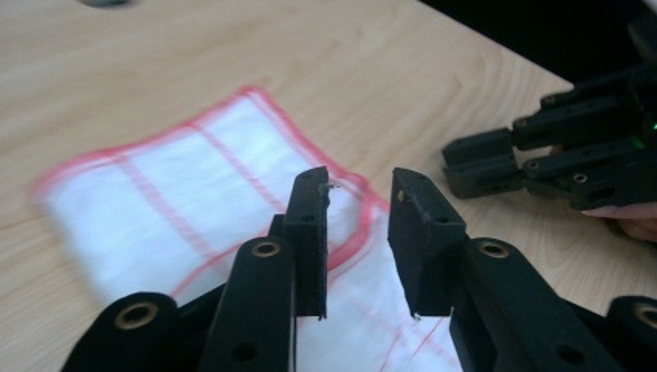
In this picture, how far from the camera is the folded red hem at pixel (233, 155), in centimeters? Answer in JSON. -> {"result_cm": 19.2}
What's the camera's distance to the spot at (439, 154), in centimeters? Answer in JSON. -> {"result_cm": 23.5}
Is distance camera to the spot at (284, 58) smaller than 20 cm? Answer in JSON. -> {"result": false}
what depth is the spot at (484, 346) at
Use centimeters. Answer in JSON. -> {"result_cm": 6.3}
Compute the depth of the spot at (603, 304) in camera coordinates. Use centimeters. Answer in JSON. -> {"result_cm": 18.6}
